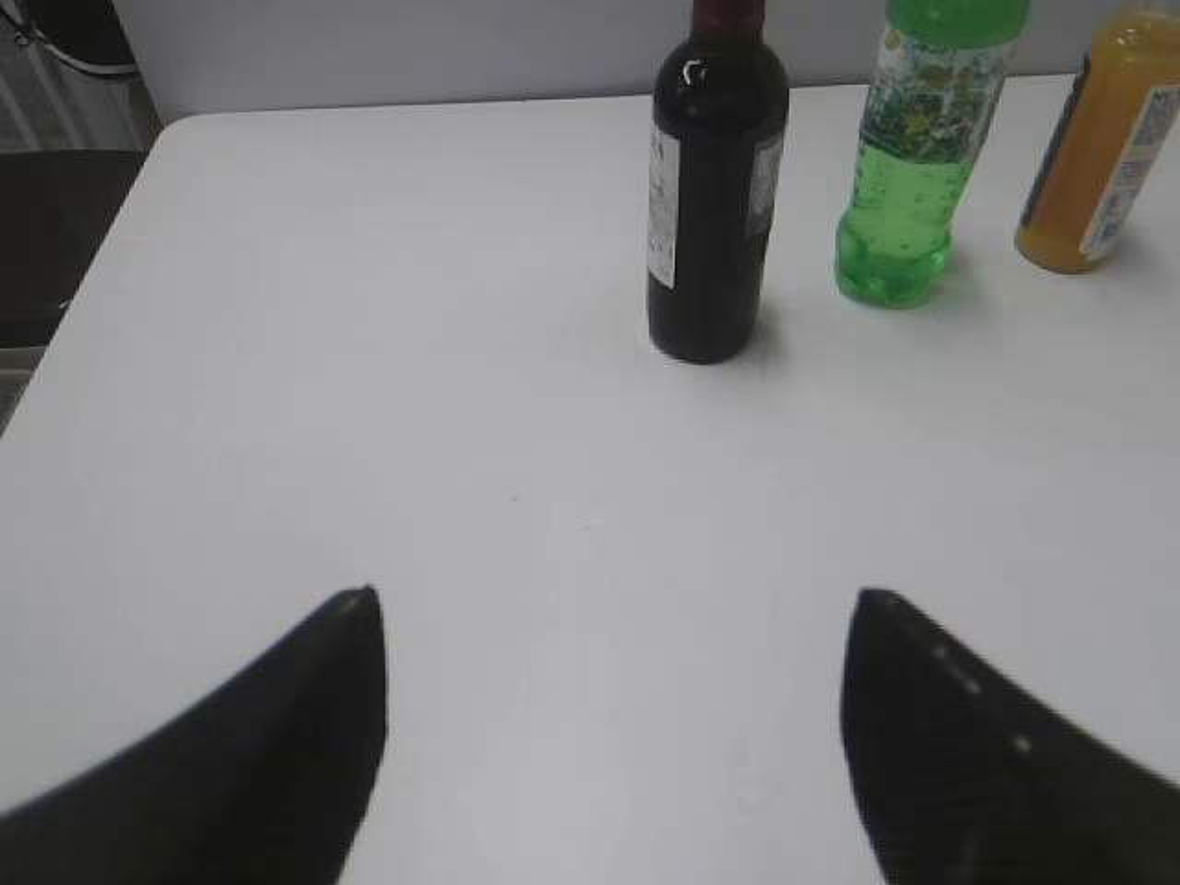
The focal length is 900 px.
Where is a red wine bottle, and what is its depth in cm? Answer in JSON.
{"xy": [716, 185], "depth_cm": 39.0}
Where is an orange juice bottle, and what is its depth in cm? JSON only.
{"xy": [1092, 157], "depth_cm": 46.3}
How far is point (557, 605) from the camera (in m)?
0.371
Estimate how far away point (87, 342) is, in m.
0.478
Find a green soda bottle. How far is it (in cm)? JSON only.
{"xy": [913, 157], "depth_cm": 43.7}
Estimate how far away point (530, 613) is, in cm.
36.9
